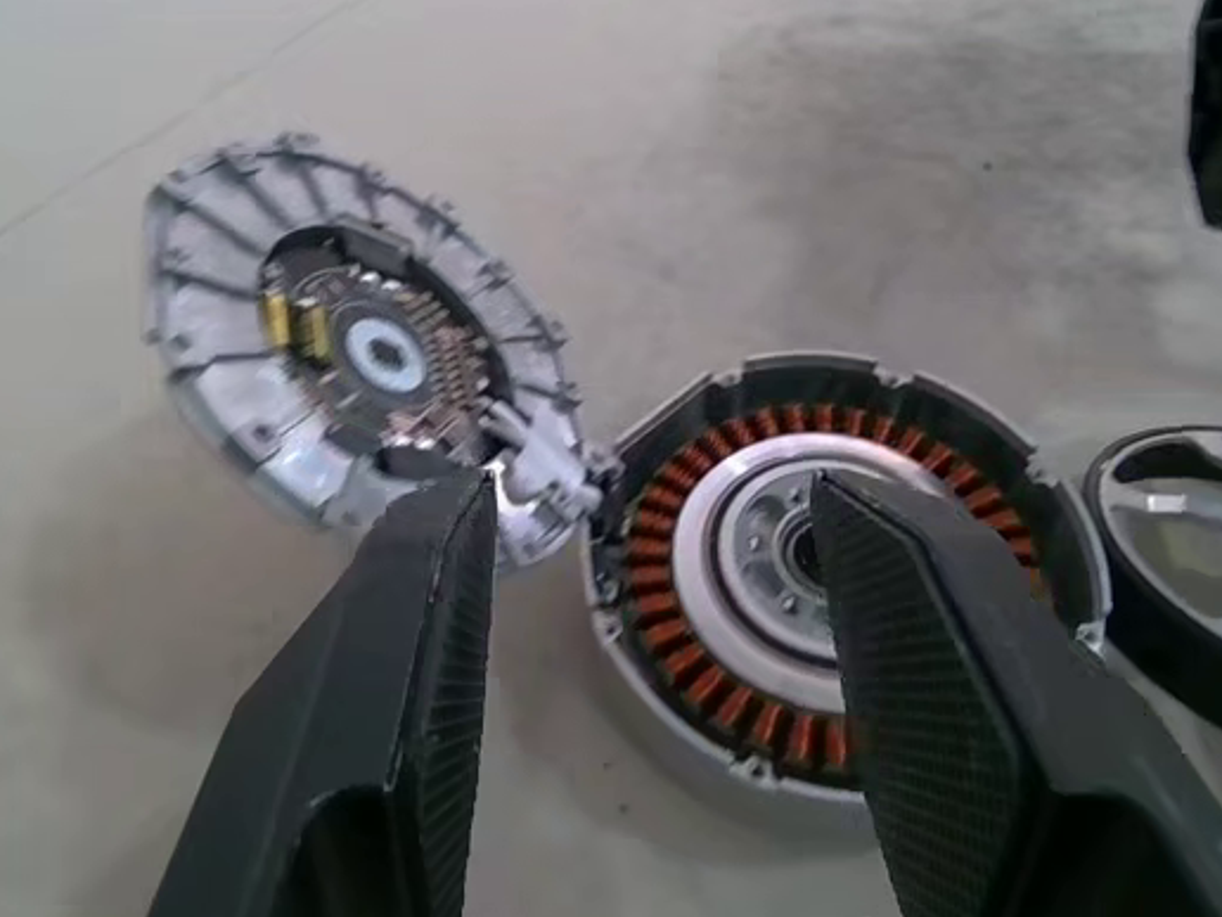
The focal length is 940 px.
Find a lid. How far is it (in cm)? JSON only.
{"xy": [346, 342], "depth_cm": 15.3}
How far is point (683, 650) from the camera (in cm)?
16.7
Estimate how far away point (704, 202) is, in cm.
28.0
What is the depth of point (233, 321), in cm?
13.6
